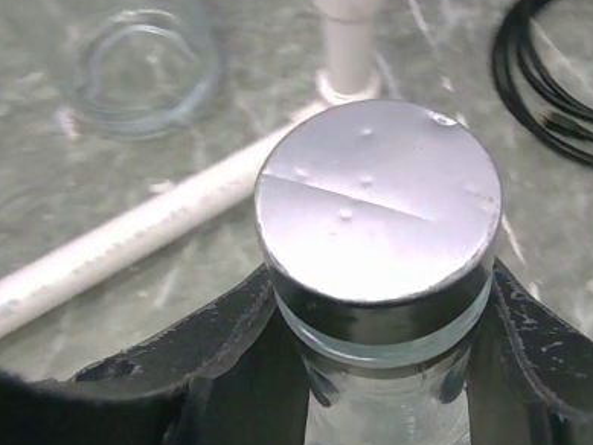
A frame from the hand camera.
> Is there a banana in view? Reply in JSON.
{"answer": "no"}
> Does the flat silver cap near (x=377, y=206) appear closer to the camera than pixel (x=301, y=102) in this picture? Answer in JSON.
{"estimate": true}
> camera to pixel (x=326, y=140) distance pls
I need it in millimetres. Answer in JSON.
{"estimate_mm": 95}
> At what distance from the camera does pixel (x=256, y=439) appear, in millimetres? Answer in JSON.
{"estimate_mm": 89}
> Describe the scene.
Dark gripper fingers are around a clear container with a flat, shiny silver top. Behind it, a white pipe-like frame lies on a grey-green, marbled surface. A clear glass-like container is at the upper left, and a coiled black cable is at the upper right.
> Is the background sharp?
No, it's somewhat blurry.
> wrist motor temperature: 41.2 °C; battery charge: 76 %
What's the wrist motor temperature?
41.2 °C
